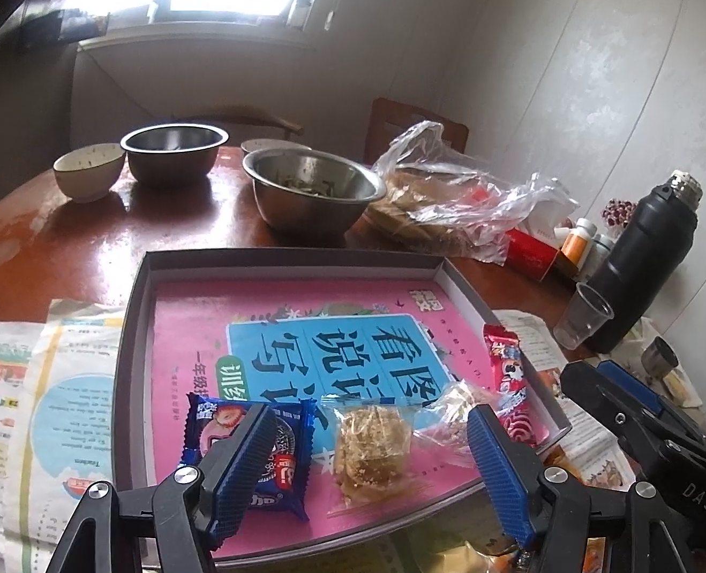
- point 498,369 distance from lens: 241 mm
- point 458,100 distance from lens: 1195 mm
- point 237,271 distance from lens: 271 mm
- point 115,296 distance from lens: 232 mm
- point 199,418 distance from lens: 148 mm
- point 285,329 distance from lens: 248 mm
